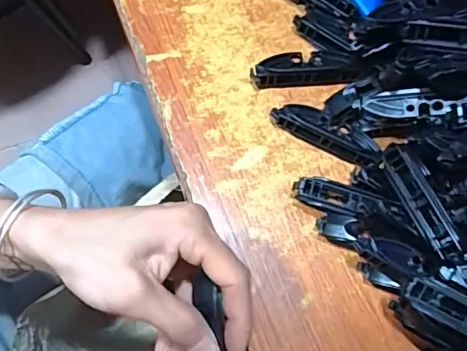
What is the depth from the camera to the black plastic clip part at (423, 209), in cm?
28.4
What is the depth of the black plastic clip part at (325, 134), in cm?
32.9
